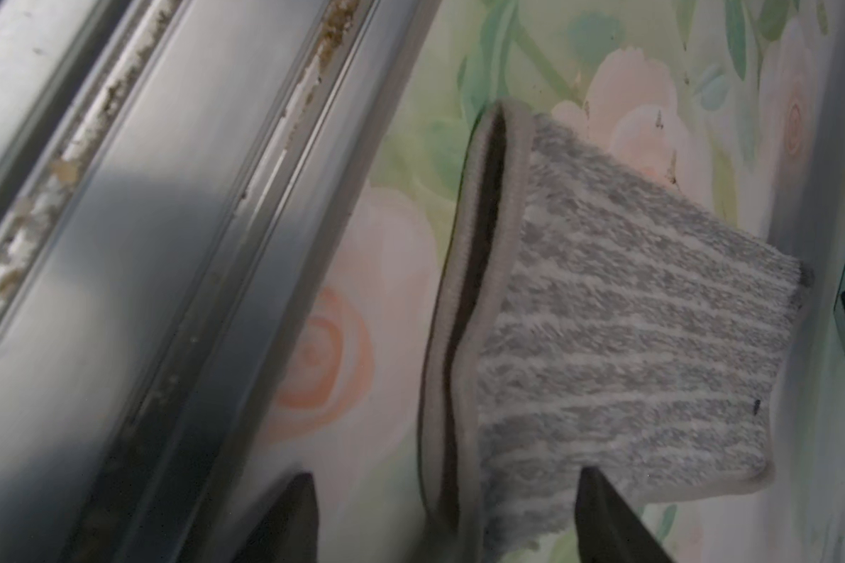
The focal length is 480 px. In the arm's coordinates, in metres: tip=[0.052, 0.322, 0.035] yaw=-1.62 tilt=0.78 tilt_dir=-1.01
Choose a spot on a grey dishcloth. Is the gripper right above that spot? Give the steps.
Grey dishcloth: pixel (614, 320)
Where the gripper would land: (378, 443)
Offset right in the image ~ 0.085 m
Offset up in the image ~ 0.016 m
Image right, in the arm's axes = (cos(yaw), sin(yaw)) = (cos(-1.62), sin(-1.62)) = (-0.049, -0.999)
Image up, in the arm's axes = (-sin(yaw), cos(yaw)) = (0.999, -0.049)
Move = offset right * image right + offset up * image up = 0.085 * (-0.049, -0.999) + 0.016 * (0.999, -0.049) = (0.012, -0.086) m
Target = tip + move = (0.052, 0.322) + (0.012, -0.086) = (0.064, 0.236) m
Length of the move = sqrt(0.012**2 + (-0.086)**2) = 0.087 m
Lined up (within 0.02 m)? 0.087 >= 0.02, so no
